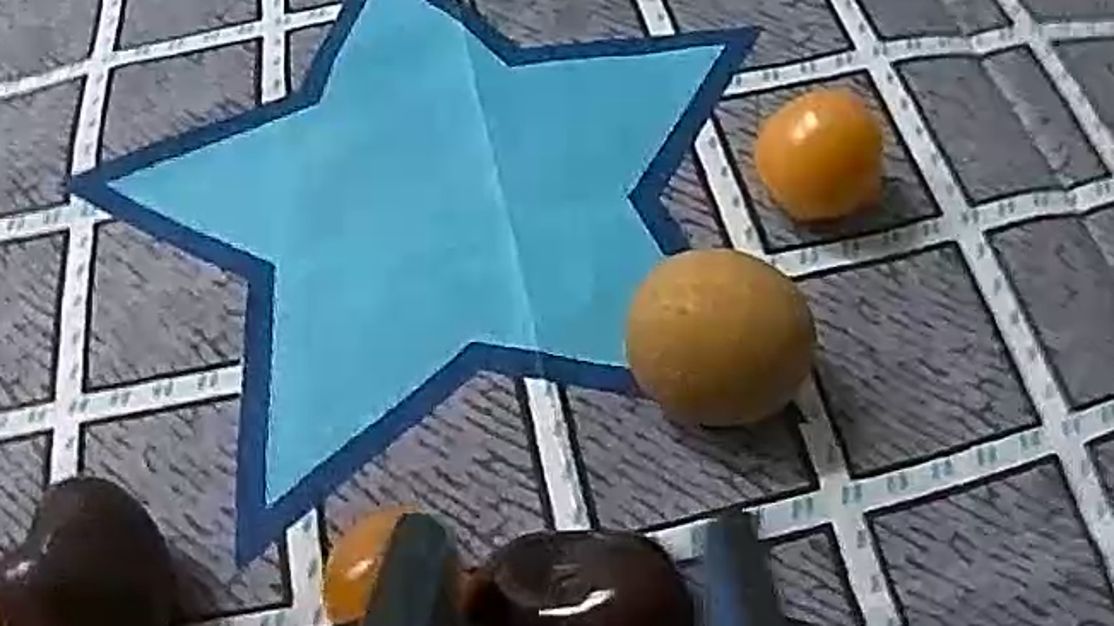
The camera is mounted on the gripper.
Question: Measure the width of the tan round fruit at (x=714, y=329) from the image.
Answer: 1.0 inches

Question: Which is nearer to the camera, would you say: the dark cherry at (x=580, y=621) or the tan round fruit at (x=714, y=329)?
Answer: the dark cherry

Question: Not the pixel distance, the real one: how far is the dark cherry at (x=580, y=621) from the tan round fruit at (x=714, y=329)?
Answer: 1.8 inches

